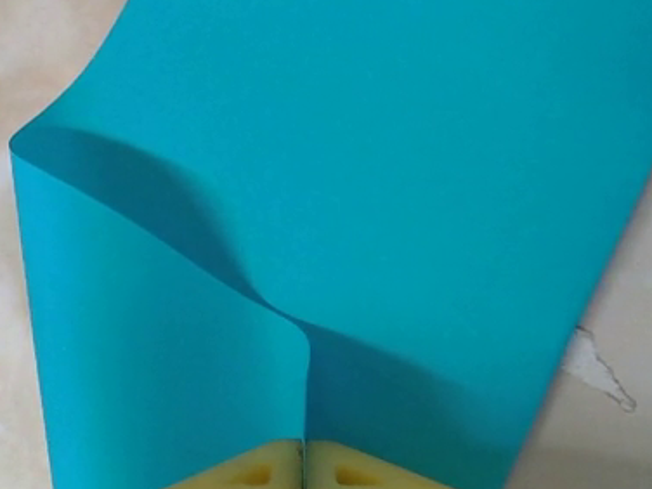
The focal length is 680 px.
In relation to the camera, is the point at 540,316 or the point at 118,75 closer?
the point at 540,316

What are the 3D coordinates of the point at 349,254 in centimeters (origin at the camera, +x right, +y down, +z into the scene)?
(0.3, 0.1, 10.1)

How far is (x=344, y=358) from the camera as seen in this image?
0.098 m

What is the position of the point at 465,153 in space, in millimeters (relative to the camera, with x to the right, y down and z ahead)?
(20, -13, 98)

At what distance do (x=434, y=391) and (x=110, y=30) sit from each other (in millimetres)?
91

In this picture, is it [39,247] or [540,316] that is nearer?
[540,316]

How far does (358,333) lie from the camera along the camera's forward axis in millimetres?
98

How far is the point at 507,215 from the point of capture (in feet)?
0.309

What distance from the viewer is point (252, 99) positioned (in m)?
0.112

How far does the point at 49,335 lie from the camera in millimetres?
114

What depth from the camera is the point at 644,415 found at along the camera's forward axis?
0.282ft

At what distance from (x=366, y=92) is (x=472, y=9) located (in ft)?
0.065

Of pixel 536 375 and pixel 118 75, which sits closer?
pixel 536 375

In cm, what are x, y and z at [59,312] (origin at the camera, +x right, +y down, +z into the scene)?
(-4.5, 1.1, 11.3)

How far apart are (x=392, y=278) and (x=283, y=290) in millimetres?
17

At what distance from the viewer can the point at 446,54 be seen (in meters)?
0.102

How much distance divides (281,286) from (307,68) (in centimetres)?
3.6

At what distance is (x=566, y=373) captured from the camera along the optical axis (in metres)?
0.090

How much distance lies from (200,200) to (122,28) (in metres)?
0.042

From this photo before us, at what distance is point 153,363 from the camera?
10.6 centimetres
